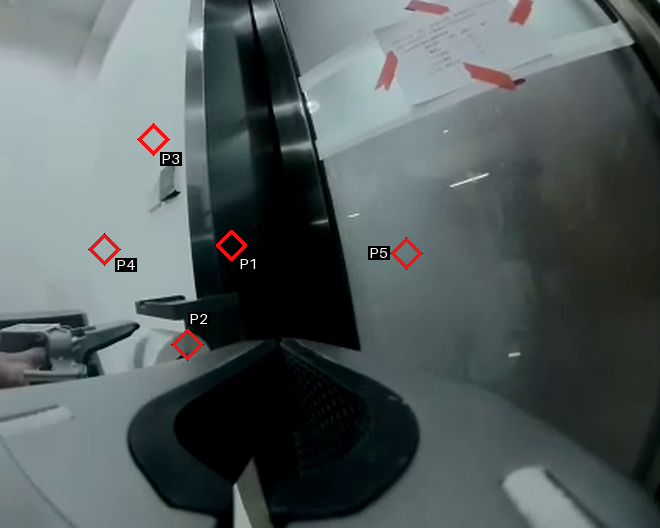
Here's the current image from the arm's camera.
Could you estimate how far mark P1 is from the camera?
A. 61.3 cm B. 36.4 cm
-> B.
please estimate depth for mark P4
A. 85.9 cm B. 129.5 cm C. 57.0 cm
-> A.
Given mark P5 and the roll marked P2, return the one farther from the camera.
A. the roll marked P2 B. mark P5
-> B.
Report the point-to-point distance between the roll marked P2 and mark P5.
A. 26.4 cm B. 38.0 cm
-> B.
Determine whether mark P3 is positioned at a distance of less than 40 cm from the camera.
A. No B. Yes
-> A.
